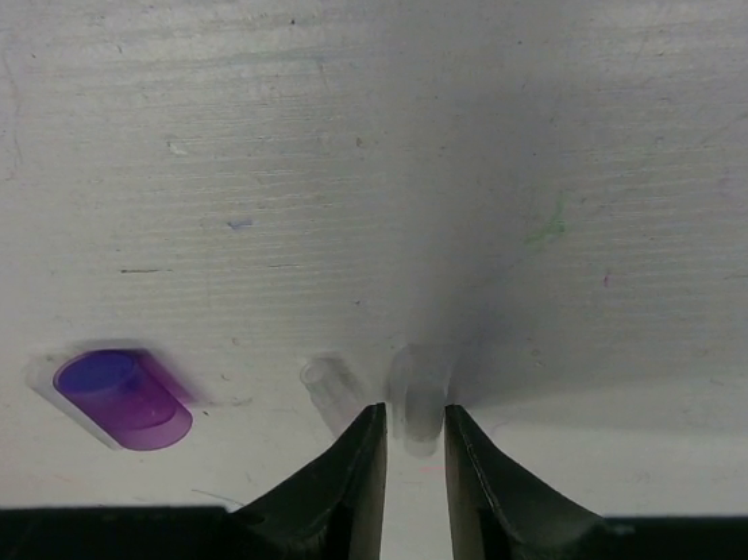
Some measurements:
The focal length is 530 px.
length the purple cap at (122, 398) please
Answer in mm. Estimated 37 mm.
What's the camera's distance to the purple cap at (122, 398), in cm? I'd say 14.5 cm.
